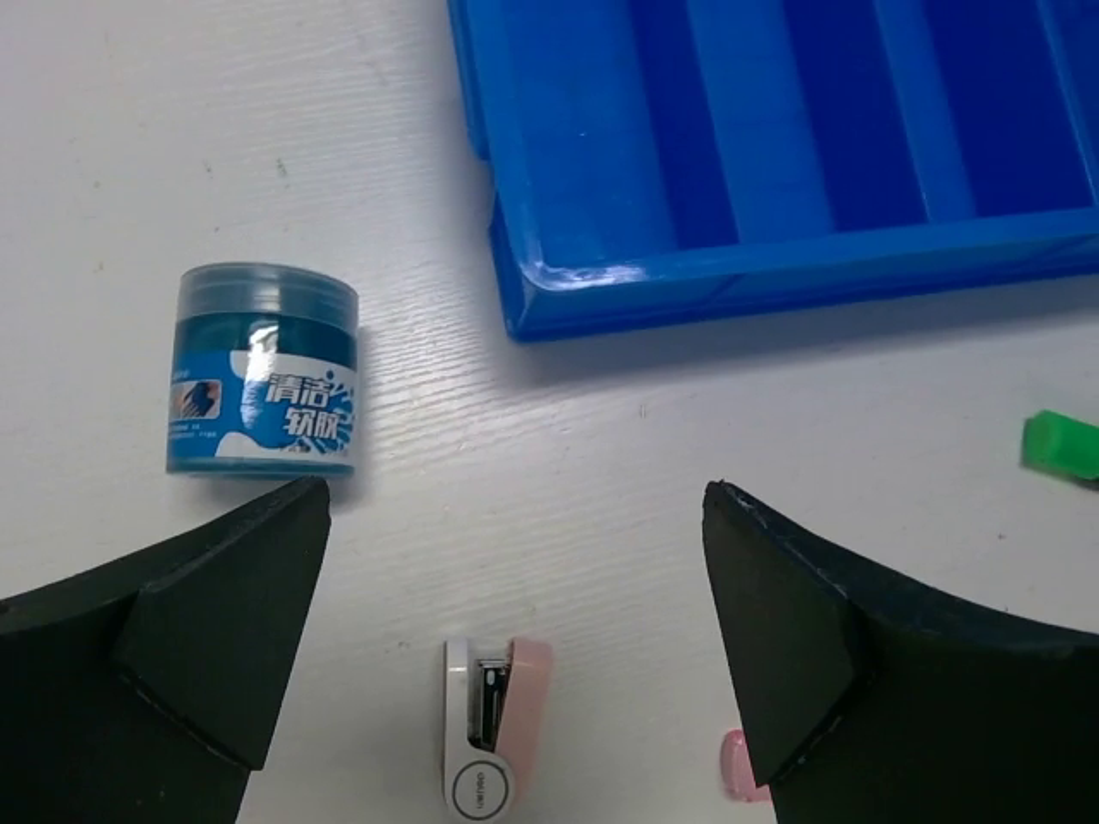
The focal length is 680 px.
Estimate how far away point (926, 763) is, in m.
0.065
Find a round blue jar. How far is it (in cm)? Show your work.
Position in the image: (265, 361)
Edges: (260, 474), (271, 265)
Apparent size = sqrt((271 - 260)^2 + (474 - 265)^2) = 209 px
Physical size ≈ 7.0 cm
Depth = focal length * physical size / apparent size = 680 * 7.0 / 209 = 22.8 cm
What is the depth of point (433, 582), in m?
0.279
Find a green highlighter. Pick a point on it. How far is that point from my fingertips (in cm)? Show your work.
Where the fingertips would meet: pixel (512, 494), depth ≈ 14.9 cm
Green highlighter: pixel (1058, 442), depth ≈ 31.6 cm
Forward = object depth - fingertip depth = 31.6 - 14.9 = 16.7 cm
Right of the fingertips ≈ 25.3 cm
Down from the fingertips ≈ -0.6 cm
Distance = sqrt(forward^2 + right^2 + down^2) = sqrt(16.7^2 + 25.3^2 + (-0.6)^2) = 30.3 cm
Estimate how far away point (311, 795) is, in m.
0.261
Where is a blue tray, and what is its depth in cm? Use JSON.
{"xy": [704, 158], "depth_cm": 29.3}
